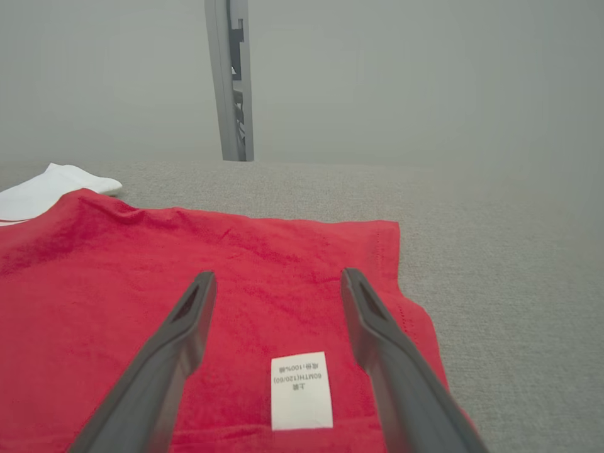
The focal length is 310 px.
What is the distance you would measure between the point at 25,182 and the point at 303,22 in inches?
19.40

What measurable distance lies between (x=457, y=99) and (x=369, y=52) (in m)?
0.195

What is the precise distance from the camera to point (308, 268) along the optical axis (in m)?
0.211

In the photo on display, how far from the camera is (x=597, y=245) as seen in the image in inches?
11.29

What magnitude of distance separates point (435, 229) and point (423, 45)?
44.4 centimetres

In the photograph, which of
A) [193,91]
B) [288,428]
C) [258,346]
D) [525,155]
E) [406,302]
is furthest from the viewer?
[525,155]

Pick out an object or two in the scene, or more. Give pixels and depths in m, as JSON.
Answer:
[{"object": "red cloth", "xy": [29, 314], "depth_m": 0.173}, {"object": "small white label", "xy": [301, 390], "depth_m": 0.138}]

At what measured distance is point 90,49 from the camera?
1.815ft

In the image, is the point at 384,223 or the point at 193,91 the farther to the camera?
the point at 193,91

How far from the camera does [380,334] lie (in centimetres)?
7.8

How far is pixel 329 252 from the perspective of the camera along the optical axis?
0.221 m

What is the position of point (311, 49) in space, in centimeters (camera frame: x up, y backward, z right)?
(32.2, -57.1, 1.6)

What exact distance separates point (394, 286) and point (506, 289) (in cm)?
8.3

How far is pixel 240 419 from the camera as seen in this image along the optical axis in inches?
5.45

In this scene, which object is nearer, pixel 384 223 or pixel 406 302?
pixel 406 302

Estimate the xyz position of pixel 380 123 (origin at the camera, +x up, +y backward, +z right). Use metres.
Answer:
(0.210, -0.651, 0.159)

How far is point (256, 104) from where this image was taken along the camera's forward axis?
62.8cm

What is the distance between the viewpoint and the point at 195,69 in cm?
58.2
